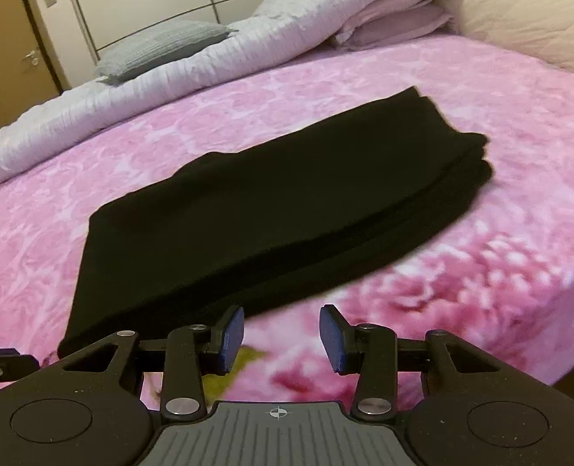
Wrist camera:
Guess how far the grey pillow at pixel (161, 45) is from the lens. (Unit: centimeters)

80.3

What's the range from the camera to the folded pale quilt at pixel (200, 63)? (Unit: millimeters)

786

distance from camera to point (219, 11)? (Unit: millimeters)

1838

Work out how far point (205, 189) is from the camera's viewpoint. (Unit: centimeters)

36.0

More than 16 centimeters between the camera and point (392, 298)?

Yep

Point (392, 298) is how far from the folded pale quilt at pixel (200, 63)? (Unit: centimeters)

80.7

